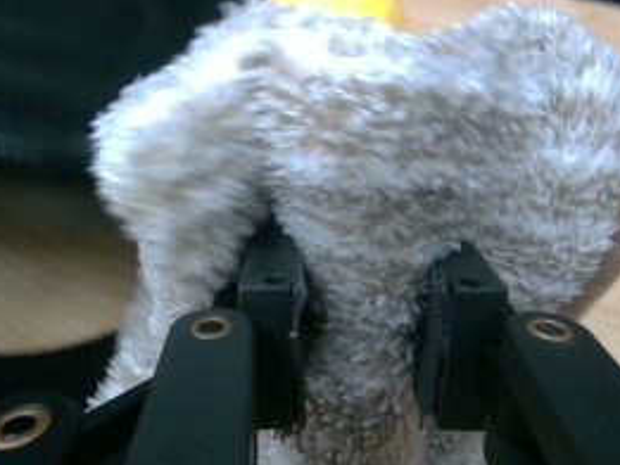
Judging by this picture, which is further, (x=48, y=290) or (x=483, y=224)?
(x=48, y=290)

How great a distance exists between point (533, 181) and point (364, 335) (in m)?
0.04

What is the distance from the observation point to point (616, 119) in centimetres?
9.3

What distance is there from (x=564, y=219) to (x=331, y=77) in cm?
5.1

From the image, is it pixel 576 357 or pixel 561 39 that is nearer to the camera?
pixel 576 357

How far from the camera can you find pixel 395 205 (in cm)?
8.7

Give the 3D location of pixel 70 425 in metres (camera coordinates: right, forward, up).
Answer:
(-0.027, 0.057, -0.022)

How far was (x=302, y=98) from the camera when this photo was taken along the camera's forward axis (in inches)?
3.35

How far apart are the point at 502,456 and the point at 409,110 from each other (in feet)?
0.17

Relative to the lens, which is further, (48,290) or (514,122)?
(48,290)

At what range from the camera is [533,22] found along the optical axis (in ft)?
0.31

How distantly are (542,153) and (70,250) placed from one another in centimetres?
21.7

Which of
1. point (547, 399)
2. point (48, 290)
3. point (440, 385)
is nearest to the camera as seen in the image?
point (547, 399)

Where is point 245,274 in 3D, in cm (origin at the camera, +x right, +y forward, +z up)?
(-1.0, 8.1, -0.7)

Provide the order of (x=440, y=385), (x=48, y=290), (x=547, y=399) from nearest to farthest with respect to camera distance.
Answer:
(x=547, y=399) → (x=440, y=385) → (x=48, y=290)

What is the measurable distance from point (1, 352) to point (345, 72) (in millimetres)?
199

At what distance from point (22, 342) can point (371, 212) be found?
0.19 meters

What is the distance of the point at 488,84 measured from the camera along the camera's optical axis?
0.286 feet

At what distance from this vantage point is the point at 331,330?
91 millimetres

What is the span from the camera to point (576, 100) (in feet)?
0.31

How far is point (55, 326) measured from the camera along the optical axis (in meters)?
0.22

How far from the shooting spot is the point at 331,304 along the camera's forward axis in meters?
0.09

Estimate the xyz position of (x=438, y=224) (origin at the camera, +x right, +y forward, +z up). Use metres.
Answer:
(0.022, 0.089, 0.001)
